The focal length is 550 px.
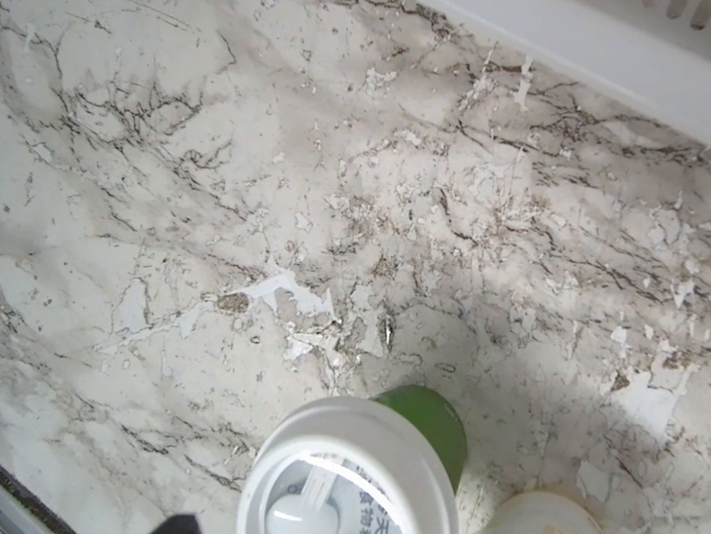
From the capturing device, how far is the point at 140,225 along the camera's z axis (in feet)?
0.99

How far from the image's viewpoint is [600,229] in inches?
7.97

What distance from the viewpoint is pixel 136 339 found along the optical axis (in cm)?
30.9

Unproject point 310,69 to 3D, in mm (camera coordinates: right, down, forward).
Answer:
(-18, -84, 254)

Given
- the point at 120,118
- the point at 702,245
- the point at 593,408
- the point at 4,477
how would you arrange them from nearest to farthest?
the point at 702,245
the point at 593,408
the point at 120,118
the point at 4,477

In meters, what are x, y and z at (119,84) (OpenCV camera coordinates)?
(-0.116, -0.087, 0.302)

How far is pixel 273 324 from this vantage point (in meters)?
0.27

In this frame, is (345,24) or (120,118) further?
(120,118)

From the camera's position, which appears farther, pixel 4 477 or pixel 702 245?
pixel 4 477

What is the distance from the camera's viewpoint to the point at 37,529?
0.34 metres

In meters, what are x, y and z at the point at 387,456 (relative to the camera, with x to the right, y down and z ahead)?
(0.011, 0.052, 0.166)

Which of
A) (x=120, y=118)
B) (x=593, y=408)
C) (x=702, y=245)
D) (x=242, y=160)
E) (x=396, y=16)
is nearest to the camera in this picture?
(x=702, y=245)

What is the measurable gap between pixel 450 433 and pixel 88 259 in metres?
0.21

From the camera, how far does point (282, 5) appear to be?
10.14 inches

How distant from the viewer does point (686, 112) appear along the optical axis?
99mm

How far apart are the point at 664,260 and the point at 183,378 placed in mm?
231

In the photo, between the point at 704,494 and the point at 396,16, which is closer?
the point at 704,494

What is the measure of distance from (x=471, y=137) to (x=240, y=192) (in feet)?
0.38

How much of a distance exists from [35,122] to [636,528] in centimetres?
34.8

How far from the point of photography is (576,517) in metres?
0.20

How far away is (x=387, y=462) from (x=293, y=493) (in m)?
0.04

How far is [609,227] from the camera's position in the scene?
0.20m

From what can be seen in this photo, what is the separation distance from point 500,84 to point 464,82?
0.049ft
